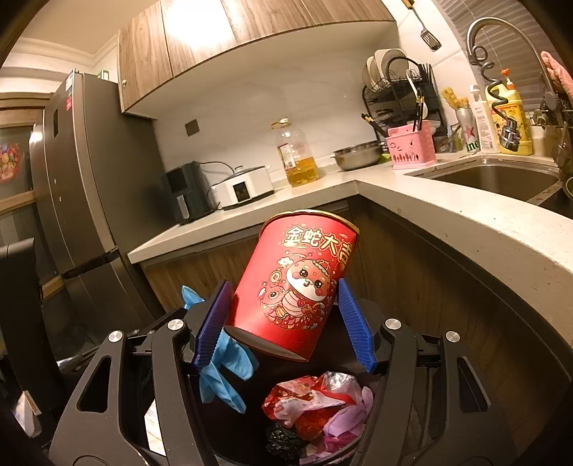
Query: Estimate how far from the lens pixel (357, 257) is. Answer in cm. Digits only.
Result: 73.7
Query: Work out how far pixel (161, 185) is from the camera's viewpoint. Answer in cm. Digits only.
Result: 115.9
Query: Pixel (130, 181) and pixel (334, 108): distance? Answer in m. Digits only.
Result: 1.168
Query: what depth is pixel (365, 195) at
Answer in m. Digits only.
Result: 0.576
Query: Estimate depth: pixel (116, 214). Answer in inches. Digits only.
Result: 30.0
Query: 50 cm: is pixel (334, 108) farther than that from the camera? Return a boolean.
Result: true
